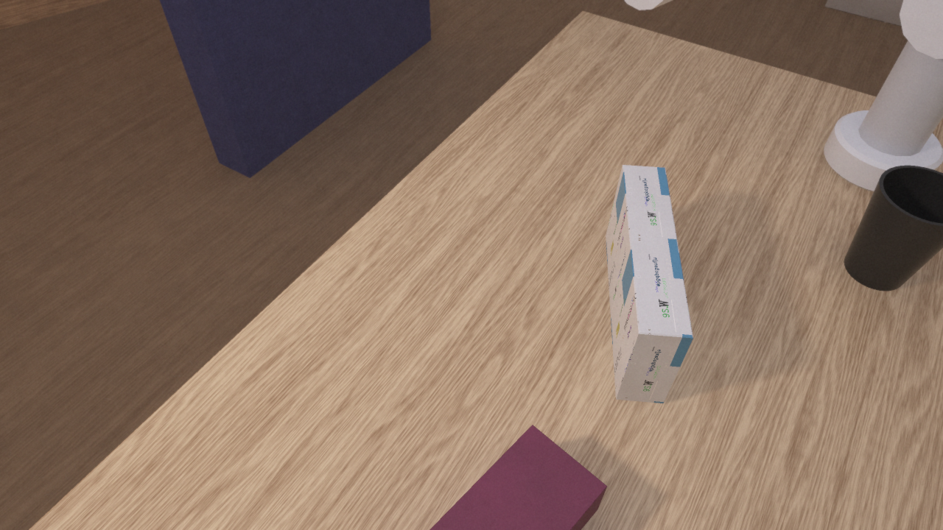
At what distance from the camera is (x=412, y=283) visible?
1.872 ft

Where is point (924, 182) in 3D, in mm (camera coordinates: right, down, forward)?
(383, -69, 544)

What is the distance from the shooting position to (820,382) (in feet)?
1.663

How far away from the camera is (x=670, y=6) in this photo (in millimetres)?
2423

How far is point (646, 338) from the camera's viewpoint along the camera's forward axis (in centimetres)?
43.3

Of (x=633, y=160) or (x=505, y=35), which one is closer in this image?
(x=633, y=160)

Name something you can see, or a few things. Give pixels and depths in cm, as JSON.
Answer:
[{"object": "box", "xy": [645, 287], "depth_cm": 45.5}]

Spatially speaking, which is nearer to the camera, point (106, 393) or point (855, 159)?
point (855, 159)

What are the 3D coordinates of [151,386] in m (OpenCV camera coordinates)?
(-0.659, 0.251, 1.327)

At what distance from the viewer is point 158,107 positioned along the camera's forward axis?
1.972 metres

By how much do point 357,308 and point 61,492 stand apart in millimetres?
981

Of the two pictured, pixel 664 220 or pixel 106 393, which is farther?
pixel 106 393

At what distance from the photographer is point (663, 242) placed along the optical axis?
48.5cm

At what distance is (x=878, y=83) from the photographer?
2091mm

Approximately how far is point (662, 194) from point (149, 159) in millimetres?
1684

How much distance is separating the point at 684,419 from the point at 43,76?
2338mm

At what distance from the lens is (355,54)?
1.922m

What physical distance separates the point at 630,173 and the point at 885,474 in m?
0.289
